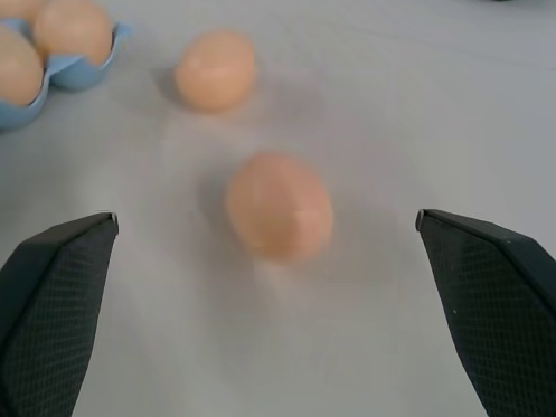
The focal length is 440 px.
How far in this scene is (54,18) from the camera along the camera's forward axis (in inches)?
7.48

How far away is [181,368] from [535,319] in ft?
0.31

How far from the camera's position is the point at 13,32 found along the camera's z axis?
182mm

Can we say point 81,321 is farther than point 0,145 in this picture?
No

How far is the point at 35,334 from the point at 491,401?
0.07 metres

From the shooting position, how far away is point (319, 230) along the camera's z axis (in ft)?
0.47

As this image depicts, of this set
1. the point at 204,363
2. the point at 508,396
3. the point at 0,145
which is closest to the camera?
the point at 508,396

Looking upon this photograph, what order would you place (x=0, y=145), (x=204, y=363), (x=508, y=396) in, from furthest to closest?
1. (x=0, y=145)
2. (x=204, y=363)
3. (x=508, y=396)

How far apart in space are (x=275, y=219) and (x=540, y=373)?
0.09m

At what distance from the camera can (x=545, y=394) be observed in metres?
0.07

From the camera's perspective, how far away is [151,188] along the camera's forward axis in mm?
175

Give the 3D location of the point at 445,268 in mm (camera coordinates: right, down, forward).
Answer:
(35, 13, 95)

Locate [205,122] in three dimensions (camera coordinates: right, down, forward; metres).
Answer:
(-0.034, -0.041, 0.205)

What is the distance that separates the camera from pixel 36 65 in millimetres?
182

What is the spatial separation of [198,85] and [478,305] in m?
0.15

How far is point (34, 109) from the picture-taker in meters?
0.19

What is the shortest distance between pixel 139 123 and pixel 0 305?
0.505 feet

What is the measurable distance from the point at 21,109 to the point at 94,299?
0.14m

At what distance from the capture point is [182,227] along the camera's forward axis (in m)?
0.16

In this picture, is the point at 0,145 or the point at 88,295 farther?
the point at 0,145

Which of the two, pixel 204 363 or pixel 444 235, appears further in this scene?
pixel 204 363

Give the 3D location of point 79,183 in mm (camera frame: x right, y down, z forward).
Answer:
(-81, -10, 176)

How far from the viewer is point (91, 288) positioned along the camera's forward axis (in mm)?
84
